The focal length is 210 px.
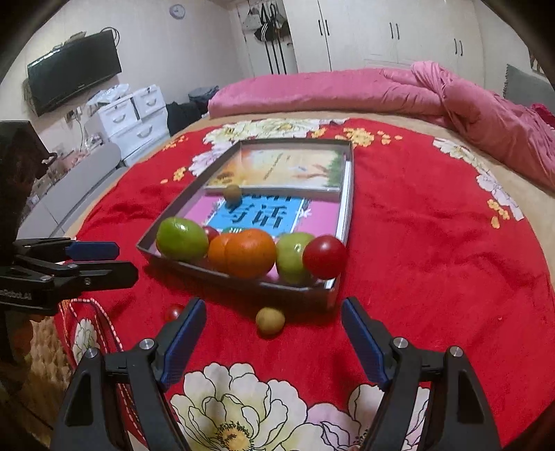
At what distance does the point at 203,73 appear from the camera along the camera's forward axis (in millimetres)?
1861

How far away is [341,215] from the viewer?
239 millimetres

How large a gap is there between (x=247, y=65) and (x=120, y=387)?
3770 millimetres

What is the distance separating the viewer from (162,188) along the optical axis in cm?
34.9

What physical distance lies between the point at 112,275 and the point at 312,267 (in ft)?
0.449

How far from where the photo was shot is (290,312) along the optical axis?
0.561ft

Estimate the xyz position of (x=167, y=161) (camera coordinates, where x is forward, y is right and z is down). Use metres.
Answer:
(0.454, -0.270, -0.203)

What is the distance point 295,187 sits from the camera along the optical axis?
0.269 metres

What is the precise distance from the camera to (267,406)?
0.392ft

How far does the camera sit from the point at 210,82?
2021mm

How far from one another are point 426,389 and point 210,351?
0.176 m

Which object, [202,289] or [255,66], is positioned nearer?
[202,289]

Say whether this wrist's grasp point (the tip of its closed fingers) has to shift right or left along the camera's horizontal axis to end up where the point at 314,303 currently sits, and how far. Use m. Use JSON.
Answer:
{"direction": "right", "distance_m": 0.029}

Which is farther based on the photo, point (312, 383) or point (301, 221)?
point (301, 221)

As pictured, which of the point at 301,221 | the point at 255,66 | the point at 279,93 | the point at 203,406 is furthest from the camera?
the point at 255,66

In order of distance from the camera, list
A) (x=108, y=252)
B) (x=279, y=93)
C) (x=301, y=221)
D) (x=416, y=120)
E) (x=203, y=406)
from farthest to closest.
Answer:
(x=279, y=93) > (x=416, y=120) > (x=301, y=221) > (x=108, y=252) > (x=203, y=406)

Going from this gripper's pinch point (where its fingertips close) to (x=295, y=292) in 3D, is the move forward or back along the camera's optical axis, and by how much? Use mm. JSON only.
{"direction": "forward", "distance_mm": 21}

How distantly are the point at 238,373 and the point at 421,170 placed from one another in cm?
35.8

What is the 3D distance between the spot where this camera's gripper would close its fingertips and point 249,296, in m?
0.065

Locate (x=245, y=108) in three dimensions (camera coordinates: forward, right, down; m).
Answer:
(0.684, -0.112, -0.508)

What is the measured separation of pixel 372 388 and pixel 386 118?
68.2 cm

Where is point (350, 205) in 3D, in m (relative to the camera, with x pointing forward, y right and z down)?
(0.205, 0.076, -0.038)

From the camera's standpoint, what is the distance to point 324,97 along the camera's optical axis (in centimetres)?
57.2

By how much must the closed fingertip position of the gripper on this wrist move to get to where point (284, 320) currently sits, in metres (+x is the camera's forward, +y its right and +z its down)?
(0.034, 0.006, 0.025)

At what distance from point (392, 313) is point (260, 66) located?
11.931ft

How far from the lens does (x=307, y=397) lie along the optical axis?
0.119m

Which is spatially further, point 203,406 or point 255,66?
point 255,66
